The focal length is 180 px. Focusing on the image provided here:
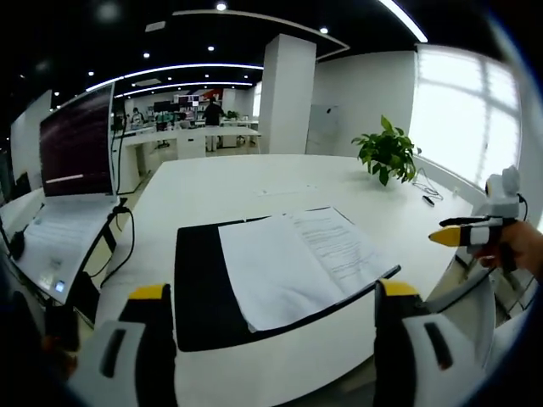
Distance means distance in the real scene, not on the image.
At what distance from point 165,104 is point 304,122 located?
4284 mm

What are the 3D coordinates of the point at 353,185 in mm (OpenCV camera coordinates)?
(400, -89, 831)

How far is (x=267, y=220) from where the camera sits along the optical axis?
1.609 ft

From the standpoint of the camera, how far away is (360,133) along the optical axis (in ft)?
8.721

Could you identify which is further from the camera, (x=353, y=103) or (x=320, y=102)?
(x=320, y=102)

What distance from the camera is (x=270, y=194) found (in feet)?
2.132

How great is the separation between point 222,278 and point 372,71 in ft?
11.471

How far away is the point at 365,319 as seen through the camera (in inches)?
9.33

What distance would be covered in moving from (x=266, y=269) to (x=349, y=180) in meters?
0.746

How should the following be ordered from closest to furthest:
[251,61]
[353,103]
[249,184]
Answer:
[249,184] → [353,103] → [251,61]

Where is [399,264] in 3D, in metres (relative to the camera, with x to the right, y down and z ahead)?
(0.323, 0.157, 0.356)

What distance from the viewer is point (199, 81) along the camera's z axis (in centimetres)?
506.5

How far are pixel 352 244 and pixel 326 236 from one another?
7.2 centimetres

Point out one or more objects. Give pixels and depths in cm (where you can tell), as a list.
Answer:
- white pillar (284, 92): 252.6 cm
- dark ceiling (127, 42)
- bright window (455, 110)
- potted plant (387, 152): 78.0 cm

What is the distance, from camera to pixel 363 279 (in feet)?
1.009

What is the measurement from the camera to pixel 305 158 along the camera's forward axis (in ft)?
3.907

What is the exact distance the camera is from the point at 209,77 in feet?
16.821
